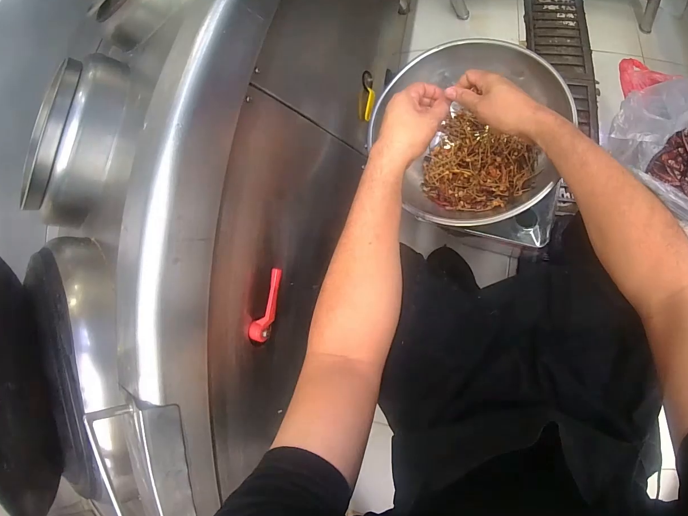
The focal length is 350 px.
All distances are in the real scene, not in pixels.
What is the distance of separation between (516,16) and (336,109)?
0.81 m

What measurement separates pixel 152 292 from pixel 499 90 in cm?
43.4

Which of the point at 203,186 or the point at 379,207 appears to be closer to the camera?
the point at 203,186

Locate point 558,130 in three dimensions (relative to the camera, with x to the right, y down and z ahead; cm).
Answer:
(22.6, -14.3, 30.8)

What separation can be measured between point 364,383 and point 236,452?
0.21 meters

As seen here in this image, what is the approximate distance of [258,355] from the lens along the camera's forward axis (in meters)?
0.42

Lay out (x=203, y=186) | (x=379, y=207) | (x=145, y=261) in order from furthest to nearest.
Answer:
(x=379, y=207) > (x=203, y=186) > (x=145, y=261)

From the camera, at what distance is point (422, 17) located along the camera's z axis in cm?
98.5

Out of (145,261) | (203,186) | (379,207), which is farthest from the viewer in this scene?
(379,207)

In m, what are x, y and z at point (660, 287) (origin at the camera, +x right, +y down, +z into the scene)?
(0.274, 0.024, 0.210)

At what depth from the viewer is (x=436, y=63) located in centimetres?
51.6

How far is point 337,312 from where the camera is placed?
14.79 inches

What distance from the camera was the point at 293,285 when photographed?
47.8 cm

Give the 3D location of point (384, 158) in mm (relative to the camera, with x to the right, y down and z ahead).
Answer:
(46, -120, 404)

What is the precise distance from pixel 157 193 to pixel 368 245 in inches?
9.21

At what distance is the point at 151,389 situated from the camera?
11.12 inches

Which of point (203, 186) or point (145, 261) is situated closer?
point (145, 261)

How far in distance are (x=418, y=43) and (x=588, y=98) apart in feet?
1.91

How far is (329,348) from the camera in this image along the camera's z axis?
0.37 metres

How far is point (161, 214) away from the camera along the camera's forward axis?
0.942 ft

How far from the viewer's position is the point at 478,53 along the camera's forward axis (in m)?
0.48

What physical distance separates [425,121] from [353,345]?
11.25 inches
